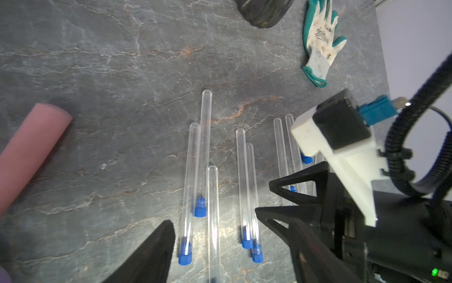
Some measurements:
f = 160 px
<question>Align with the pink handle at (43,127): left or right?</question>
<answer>I'm going with left.</answer>
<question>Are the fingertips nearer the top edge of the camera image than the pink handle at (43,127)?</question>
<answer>Nope.</answer>
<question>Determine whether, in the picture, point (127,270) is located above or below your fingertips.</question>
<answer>Point (127,270) appears below the fingertips in the picture.</answer>
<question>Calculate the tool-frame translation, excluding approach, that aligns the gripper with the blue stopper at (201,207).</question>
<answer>Shift 3.3 cm to the left and 7.6 cm down.</answer>
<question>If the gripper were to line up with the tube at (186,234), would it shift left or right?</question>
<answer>My answer: left.</answer>
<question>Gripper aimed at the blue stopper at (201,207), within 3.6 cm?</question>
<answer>Nope.</answer>
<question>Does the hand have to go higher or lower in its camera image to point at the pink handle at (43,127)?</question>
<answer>Should be up.</answer>
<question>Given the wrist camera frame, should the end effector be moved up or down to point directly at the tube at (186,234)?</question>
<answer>Head down to aim at the tube at (186,234).</answer>
